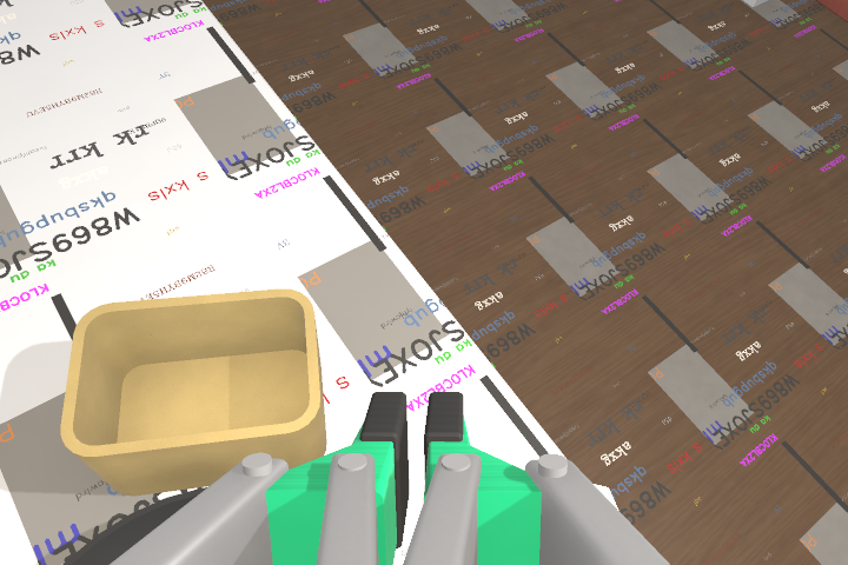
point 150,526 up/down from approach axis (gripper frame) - Down 5.3 in.
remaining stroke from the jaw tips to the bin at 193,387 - 9.5 in.
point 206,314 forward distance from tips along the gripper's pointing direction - 8.8 in.
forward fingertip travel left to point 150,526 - 6.1 in.
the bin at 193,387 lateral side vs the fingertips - Left.
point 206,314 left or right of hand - Left.
